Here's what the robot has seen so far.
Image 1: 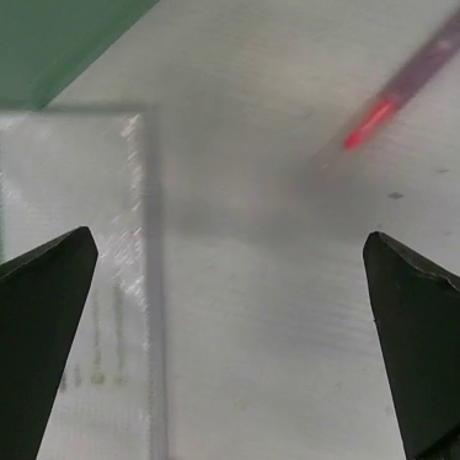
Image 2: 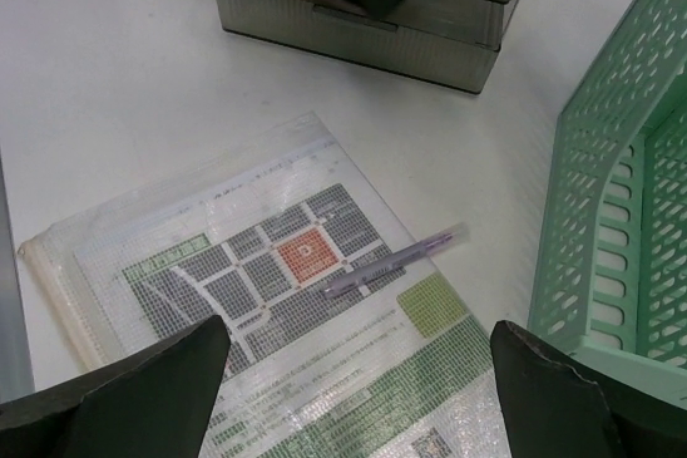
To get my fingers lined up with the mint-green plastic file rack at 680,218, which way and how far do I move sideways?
It's 23 centimetres right.
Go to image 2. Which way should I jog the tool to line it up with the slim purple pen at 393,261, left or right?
That's right.
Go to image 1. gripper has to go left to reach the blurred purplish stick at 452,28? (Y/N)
N
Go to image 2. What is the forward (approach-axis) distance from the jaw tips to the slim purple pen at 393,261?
Around 15 centimetres forward.
